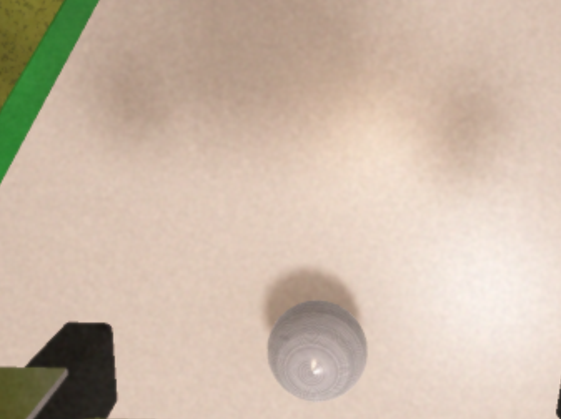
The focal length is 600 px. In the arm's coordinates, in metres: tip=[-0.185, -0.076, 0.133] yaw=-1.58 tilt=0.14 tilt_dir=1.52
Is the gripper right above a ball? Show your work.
Ball: at (317, 351)
Where the gripper would land: (358, 243)
Error right in the image ≈ -0.012 m
Error up in the image ≈ -0.031 m
Image right, in the arm's axes = (cos(yaw), sin(yaw)) = (cos(-1.58), sin(-1.58)) = (-0.009, -1.000)
Image up, in the arm's axes = (-sin(yaw), cos(yaw)) = (1.000, -0.009)
Move = error right × image right + error up × image up = -0.012 × (-0.009, -1.000) + (-0.031) × (1.000, -0.009) = (-0.031, 0.012) m
New position = tip + move = (-0.185, -0.076) + (-0.031, 0.012) = (-0.216, -0.064) m
Length of the move = √((-0.031)² + 0.012²) = 0.033 m
Lined up (within 0.02 m)? 0.033 ≥ 0.02, so no
